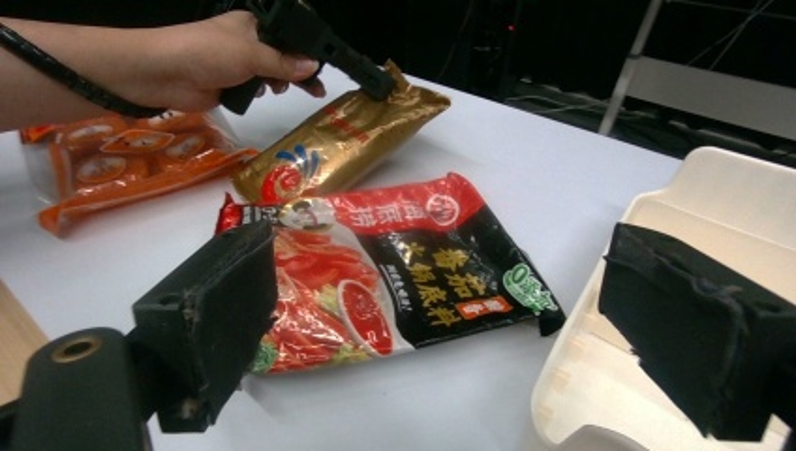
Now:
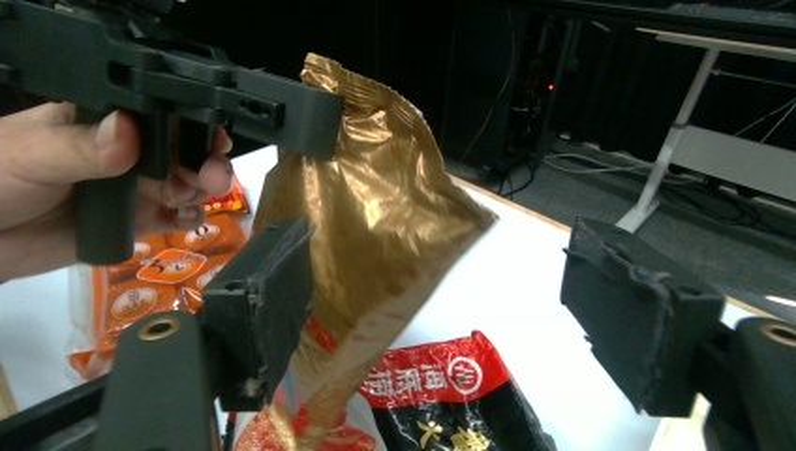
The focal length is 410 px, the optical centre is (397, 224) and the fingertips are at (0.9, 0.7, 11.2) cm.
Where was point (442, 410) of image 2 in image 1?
[422, 235]
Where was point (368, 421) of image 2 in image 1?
[352, 241]
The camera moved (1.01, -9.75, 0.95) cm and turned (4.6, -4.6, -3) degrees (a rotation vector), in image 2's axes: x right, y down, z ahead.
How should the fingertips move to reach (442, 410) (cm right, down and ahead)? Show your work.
Match in image 1: (422, 235)
Lens distortion: small
Without the rotation = (422, 235) rotated by (-4.6, 4.6, 3) degrees = (454, 270)
Disparity in y = 270 - 410 = -140 px
Pixels from centre = 270 - 224 = 46 px
Depth = (focal length · move down - pixels from centre · move ahead) / disparity = (410 · (-9.75) - 46 · 0.95) / (-140) = (-3997.5 - 43.7) / (-140) = -4041.2 / (-140) = 28.9 cm
Right of the camera = (x - centre x) · depth / focal length = (442 - 397) · 28.9 / 410 = 3.2 cm
Down from the camera = (y - centre y) · depth / focal length = (410 - 224) · 28.9 / 410 = 13.1 cm
Offset = (right, down, depth) - fingertips = (3.2, 13.1, 28.9) - (0.9, 0.7, 11.2) = (2.3, 12.4, 17.7) cm
Would the fingertips close on that exact spot? no
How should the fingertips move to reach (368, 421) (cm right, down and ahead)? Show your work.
Match in image 1: (352, 241)
Lens distortion: small
Without the rotation = (352, 241) rotated by (-4.6, 4.6, 3) degrees = (383, 272)
Disparity in y = 272 - 421 = -149 px
Pixels from centre = 272 - 224 = 48 px
Depth = (focal length · move down - pixels from centre · move ahead) / disparity = (410 · (-9.75) - 48 · 0.95) / (-149) = (-3997.5 - 45.6) / (-149) = -4043.1 / (-149) = 27.1 cm
Right of the camera = (x - centre x) · depth / focal length = (368 - 397) · 27.1 / 410 = -1.9 cm
Down from the camera = (y - centre y) · depth / focal length = (421 - 224) · 27.1 / 410 = 13.0 cm
Offset = (right, down, depth) - fingertips = (-1.9, 13.0, 27.1) - (0.9, 0.7, 11.2) = (-2.8, 12.3, 15.9) cm
Would the fingertips close on that exact spot? no
